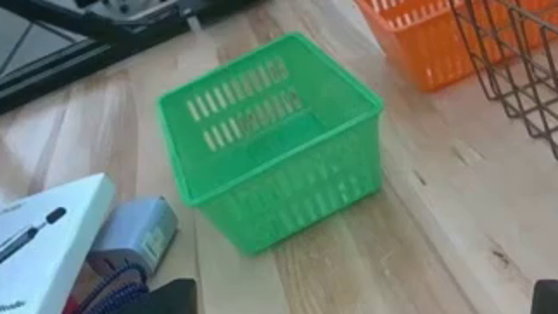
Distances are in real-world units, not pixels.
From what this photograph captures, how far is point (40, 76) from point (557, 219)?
63.6 centimetres

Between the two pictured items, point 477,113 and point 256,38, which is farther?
point 256,38

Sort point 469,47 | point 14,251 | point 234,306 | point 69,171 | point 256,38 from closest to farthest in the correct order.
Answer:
point 234,306
point 14,251
point 469,47
point 69,171
point 256,38

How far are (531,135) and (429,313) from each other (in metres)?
0.131

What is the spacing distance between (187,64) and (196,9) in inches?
4.10

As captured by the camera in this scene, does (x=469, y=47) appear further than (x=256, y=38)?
No

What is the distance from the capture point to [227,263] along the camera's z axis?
1.054 feet

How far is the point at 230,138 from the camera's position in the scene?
16.19 inches

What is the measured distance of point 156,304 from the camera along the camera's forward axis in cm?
9.1

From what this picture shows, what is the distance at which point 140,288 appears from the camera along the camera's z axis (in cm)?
30.7

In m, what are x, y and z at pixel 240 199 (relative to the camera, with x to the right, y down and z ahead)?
(-0.019, 0.022, 0.284)

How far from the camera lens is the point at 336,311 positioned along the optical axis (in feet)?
0.859

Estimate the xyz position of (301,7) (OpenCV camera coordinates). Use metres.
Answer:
(0.025, -0.160, 0.620)

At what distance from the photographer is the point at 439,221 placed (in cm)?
28.4

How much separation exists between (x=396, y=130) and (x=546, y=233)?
135mm

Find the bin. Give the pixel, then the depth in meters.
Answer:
(273, 131), 0.418 meters

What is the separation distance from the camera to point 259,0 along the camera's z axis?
695 mm

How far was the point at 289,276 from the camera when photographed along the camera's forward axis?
29.2 cm
